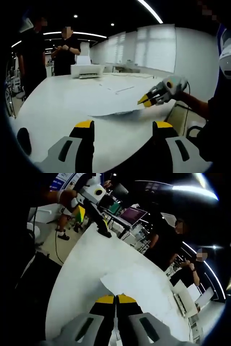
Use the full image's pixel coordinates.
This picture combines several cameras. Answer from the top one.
- Could you estimate how far the white printer at pixel (87, 69) is from the camera? (in meters)
- About 0.82 metres
- Camera distance of the papers at pixel (101, 101)? (in meters)
- About 0.36 metres
- What's the distance to point (113, 50) from the camera position? (in meters)
- About 3.79 metres
- Distance of the white printer at pixel (87, 69) relative to the papers at pixel (101, 101)? (in meters)
- About 0.62 metres
- Looking at this photo, is point (109, 143) farther from the camera than point (71, 117)? Reply YES or NO.
- NO
- Point (123, 31) and point (172, 99): which one is nearer to the camera?
- Point (172, 99)
- Give me the depth of point (111, 71). (in meters)
- About 4.03 metres
- How far would I have to move to get from point (69, 125) to point (113, 50) in a straight line? (in meters)
- About 4.18 metres
